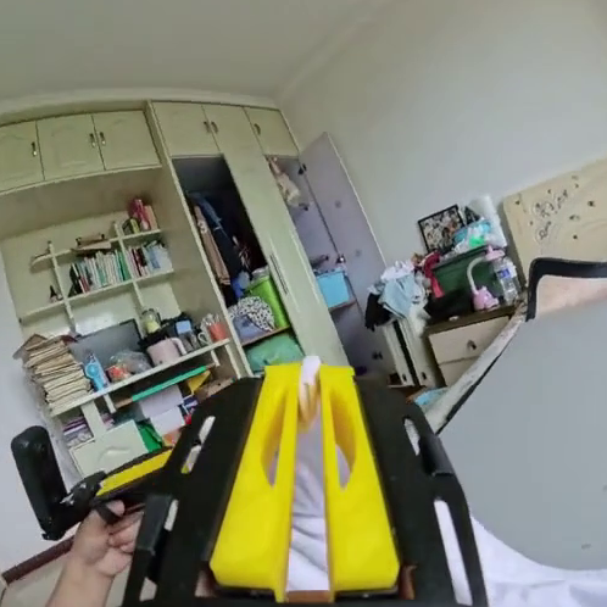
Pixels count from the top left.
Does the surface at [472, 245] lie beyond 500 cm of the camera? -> No.
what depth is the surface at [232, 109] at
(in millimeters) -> 3542
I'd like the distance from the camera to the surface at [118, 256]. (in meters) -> 3.046
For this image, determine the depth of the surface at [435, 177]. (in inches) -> 116.7
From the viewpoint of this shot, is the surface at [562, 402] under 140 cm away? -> Yes.
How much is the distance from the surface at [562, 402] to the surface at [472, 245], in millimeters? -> 1973
